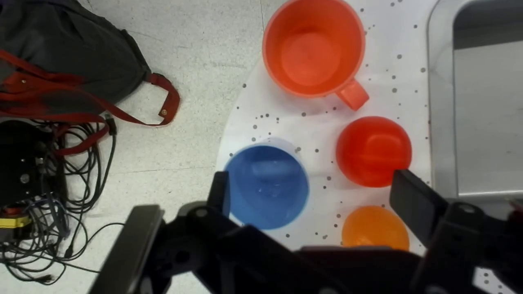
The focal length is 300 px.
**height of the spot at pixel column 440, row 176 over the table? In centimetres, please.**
0.0 cm

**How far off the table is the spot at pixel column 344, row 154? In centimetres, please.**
2.8 cm

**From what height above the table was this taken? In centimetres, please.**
21.9 cm

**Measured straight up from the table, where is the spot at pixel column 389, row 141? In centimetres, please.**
3.5 cm

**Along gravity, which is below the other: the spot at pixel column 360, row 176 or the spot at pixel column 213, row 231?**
the spot at pixel column 360, row 176

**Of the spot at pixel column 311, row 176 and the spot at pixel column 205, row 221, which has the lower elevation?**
the spot at pixel column 311, row 176

